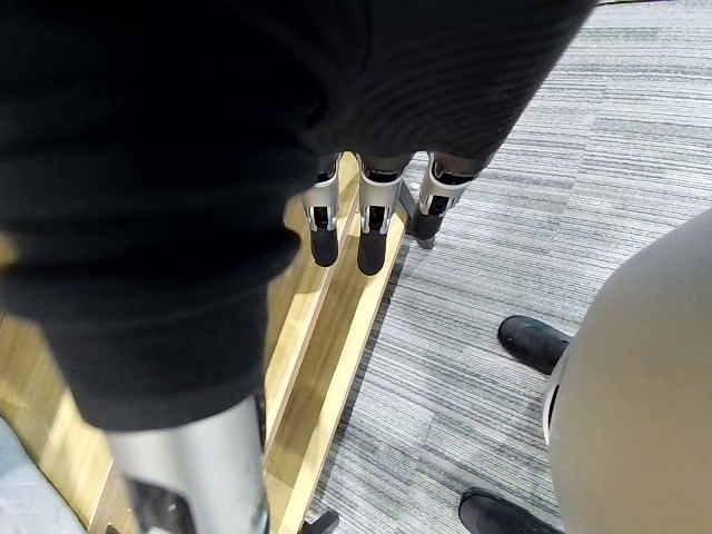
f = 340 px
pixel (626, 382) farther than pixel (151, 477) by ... 7 cm.
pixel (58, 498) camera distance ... 22 cm.
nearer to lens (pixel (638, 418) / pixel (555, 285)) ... Pixel (638, 418).
